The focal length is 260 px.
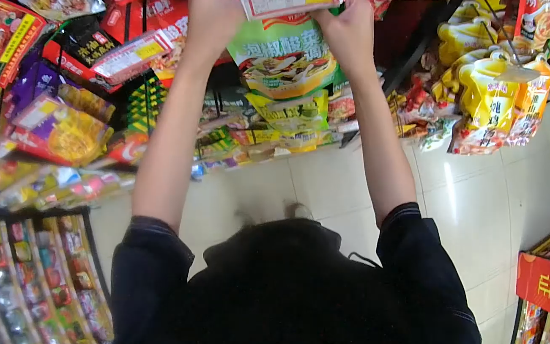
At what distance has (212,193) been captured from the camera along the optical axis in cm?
147.1

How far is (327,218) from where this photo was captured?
1.58 metres

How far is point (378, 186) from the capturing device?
0.38 meters

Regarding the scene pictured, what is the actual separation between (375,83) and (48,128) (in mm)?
629

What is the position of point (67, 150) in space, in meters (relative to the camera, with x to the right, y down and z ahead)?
(-0.482, -0.057, 0.463)

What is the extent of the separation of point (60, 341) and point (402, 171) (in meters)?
1.80

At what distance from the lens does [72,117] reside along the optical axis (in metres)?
0.42

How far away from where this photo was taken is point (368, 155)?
0.37 metres

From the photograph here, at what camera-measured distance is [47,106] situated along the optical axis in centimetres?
24.6

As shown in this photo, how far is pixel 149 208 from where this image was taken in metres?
0.32

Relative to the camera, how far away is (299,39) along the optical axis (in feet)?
1.06

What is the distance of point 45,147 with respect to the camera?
422mm

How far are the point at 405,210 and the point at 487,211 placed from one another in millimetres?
1478

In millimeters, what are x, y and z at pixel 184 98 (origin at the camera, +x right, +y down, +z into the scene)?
(-105, -87, 283)

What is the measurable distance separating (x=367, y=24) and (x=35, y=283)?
71.20 inches

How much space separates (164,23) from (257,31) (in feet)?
0.59

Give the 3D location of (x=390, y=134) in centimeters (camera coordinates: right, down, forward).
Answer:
(15.8, -5.2, 32.9)

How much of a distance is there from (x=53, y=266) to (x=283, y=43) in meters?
1.74
